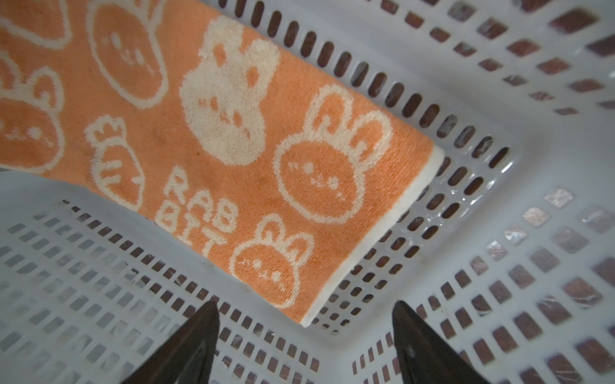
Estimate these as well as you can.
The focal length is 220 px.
Question: left or right for the white basket located at <499, 233>
Answer: right

Question: How far does the hand need to go straight ahead to be even with the white basket located at <499, 233>? (in mm) Roughly is fine.
Answer: 32

Question: How much up or down, in tool terms, separates the jaws' aim from the white basket located at <499, 233>? (in mm) Roughly is fine. Use signs: + is down.
Answer: -17

